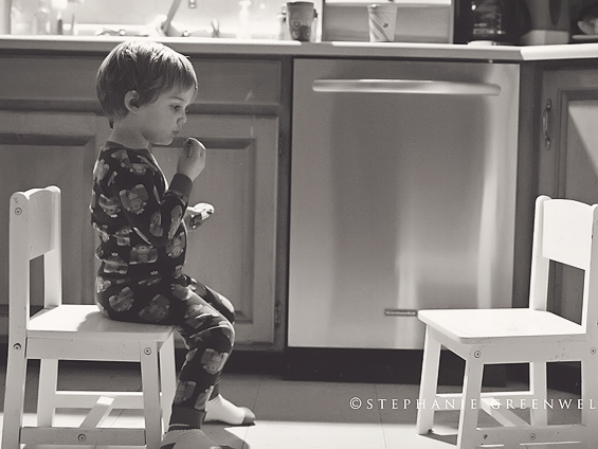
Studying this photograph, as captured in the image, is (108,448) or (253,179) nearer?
(108,448)

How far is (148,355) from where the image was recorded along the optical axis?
1630mm

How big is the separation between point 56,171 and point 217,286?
520 millimetres

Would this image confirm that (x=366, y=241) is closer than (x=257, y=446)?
No

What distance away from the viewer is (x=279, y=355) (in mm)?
2471

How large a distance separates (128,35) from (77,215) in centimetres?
64

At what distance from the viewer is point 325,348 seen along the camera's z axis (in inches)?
93.4

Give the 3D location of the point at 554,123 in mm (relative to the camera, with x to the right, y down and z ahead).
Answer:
(657, -260, 2296)

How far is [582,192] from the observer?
226 cm

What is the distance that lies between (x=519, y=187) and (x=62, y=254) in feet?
3.97

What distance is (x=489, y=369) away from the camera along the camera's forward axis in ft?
7.84

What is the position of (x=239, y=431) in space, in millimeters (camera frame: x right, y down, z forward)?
(-126, 443, 1959)

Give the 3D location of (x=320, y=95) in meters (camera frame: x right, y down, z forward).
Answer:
(0.05, -0.33, 2.31)

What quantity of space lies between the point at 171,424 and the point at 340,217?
32.8 inches

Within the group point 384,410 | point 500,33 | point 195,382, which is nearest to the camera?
point 195,382

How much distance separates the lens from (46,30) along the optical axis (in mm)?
2859

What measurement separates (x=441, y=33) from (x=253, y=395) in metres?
1.16

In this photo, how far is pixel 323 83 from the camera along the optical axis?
230cm

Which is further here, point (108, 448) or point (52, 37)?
point (52, 37)

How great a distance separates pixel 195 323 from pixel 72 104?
3.06 ft

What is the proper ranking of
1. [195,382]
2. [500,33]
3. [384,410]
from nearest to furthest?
[195,382]
[384,410]
[500,33]

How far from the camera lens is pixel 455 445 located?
190cm

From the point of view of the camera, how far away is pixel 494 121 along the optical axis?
230 centimetres
